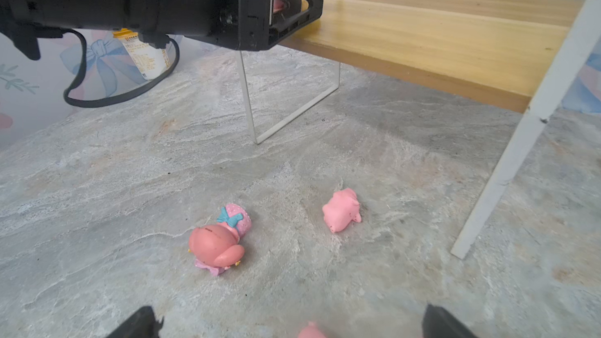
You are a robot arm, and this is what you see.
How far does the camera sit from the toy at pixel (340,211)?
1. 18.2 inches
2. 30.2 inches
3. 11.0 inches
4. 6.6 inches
3.
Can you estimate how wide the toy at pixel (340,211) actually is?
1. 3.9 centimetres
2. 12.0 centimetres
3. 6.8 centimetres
1.
